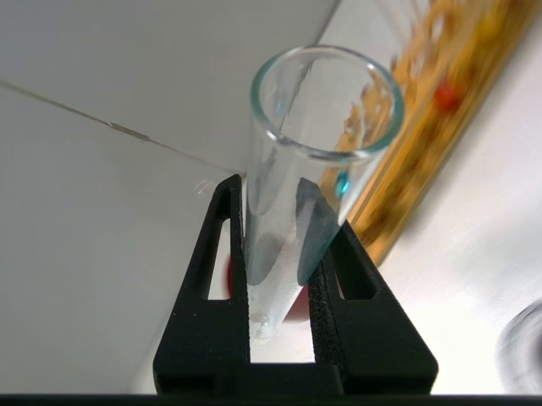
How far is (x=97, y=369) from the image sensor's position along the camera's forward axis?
19.74 inches

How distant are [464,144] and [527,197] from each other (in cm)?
6.5

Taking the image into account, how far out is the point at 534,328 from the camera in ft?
0.86

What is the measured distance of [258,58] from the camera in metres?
0.43

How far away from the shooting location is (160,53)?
1.149 ft

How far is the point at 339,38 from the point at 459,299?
318 mm

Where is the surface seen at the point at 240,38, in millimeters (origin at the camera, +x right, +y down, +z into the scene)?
(-34, -182, 398)

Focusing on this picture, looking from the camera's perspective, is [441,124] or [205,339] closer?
[205,339]

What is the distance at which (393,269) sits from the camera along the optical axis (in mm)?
340

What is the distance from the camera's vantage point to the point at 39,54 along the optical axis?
28.8cm

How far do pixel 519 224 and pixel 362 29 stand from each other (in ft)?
0.88

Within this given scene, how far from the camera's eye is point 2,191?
31.7cm

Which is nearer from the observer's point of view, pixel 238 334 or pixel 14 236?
pixel 238 334

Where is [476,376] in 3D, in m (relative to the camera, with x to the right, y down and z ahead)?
(0.151, 0.129, 0.283)

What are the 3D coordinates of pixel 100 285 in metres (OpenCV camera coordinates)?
(-0.213, 0.103, 0.438)

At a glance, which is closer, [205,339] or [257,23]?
[205,339]

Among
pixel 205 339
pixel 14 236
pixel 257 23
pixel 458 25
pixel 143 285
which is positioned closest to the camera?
pixel 205 339

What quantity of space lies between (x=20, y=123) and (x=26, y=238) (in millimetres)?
121

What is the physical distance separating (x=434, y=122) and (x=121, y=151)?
305mm

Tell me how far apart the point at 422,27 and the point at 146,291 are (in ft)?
1.42

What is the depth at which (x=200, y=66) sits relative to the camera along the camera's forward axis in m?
0.38

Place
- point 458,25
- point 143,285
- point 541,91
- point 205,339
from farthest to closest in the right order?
point 143,285 > point 541,91 > point 458,25 > point 205,339

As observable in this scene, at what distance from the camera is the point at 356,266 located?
9.3 centimetres
